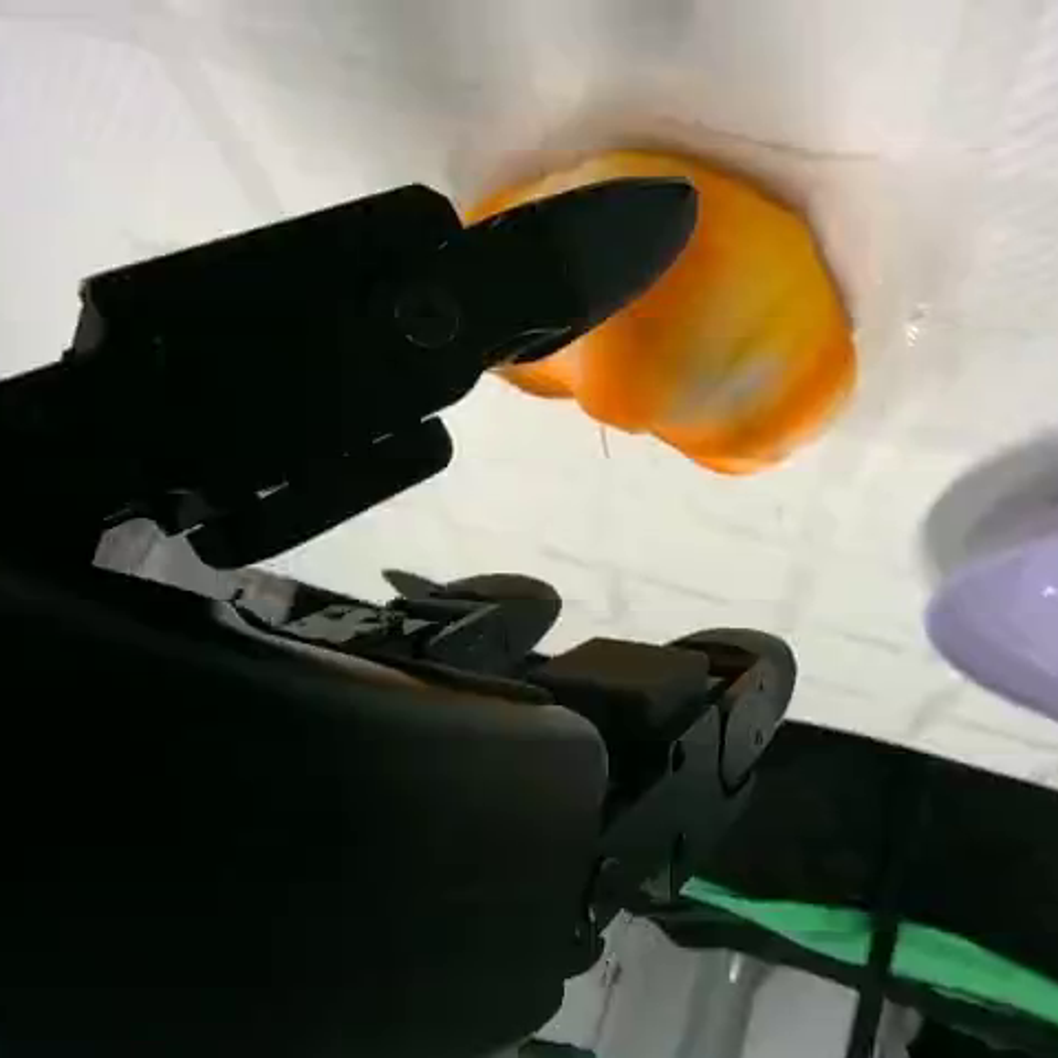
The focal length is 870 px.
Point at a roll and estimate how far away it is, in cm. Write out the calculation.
Pixel: (735, 331)
Endpoints: (608, 425), (719, 163)
Span in the image = √((719 - 608)² + (425 - 163)²) = 285 px
Real span ≈ 5.9 cm
Depth = focal length · real span / span in the image = 870 · 5.9 / 285 = 18.0 cm
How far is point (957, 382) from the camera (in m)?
0.217
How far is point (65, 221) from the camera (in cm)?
27.1
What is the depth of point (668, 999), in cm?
107.5
